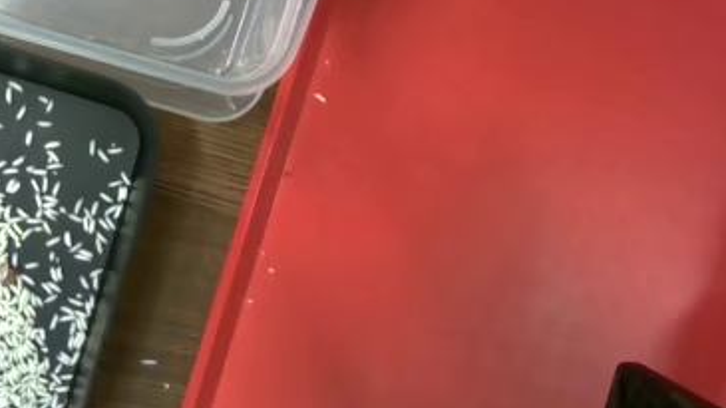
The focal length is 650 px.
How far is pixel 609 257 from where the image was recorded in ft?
1.141

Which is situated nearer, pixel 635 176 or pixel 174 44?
pixel 174 44

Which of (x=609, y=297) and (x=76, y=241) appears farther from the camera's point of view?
(x=609, y=297)

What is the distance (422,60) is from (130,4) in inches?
5.36

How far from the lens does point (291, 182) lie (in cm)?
29.7

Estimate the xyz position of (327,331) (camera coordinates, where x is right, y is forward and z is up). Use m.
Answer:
(-0.018, 0.310, -0.060)

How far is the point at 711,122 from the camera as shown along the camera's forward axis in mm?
355

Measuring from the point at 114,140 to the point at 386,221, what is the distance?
5.16 inches

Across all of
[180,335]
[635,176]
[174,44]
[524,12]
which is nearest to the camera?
[174,44]

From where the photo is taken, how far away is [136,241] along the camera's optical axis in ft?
0.929

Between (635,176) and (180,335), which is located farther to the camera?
(635,176)

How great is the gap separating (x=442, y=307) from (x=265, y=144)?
0.120 meters

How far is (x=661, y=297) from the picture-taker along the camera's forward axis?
0.359 m

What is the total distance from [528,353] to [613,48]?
0.525 feet

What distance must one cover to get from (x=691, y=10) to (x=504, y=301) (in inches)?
7.04

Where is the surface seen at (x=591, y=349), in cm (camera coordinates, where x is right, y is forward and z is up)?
(11.7, 35.1, -7.5)

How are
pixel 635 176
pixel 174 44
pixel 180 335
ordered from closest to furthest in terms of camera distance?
pixel 174 44 → pixel 180 335 → pixel 635 176

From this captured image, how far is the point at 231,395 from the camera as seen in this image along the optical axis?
0.988 ft

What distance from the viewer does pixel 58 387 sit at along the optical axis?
0.912 feet

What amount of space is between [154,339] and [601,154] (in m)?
0.238

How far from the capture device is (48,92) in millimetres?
263

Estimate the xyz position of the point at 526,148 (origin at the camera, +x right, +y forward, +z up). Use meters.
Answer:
(0.080, 0.328, 0.028)

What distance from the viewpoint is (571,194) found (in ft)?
1.107
